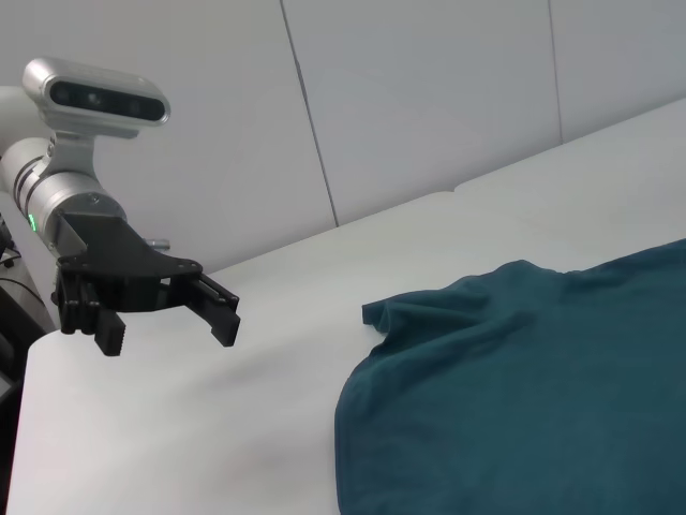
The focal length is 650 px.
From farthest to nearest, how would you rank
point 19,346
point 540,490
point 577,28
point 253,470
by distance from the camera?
point 19,346, point 577,28, point 253,470, point 540,490

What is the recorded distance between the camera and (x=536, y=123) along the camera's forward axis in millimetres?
1044

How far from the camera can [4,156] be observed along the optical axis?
1.775 feet

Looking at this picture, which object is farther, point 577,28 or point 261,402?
point 577,28

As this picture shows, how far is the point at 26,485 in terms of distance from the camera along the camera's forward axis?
1.845 feet

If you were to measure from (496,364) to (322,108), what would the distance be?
499 millimetres

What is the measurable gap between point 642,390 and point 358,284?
37.1 centimetres

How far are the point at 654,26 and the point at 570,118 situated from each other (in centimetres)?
19.5

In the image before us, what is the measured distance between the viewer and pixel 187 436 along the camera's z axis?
57.7 cm

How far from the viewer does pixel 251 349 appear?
69.3cm

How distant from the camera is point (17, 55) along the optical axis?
75.2 centimetres

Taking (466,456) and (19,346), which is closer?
(466,456)

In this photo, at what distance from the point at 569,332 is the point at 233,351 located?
34.5cm

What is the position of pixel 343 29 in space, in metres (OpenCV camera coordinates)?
(-0.009, -0.308, 0.876)

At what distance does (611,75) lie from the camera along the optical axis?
1.061 m

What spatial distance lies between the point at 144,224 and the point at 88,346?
0.179 m

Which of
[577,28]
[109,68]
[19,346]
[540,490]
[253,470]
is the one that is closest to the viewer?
[540,490]

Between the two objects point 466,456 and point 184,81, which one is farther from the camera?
point 184,81

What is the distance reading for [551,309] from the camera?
1.970ft

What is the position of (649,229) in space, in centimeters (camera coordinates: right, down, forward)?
(32.3, -3.2, 70.7)

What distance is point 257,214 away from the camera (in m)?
0.931

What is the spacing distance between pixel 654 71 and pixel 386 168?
1.625 feet

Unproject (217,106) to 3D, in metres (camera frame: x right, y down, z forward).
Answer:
(-0.174, -0.200, 0.855)
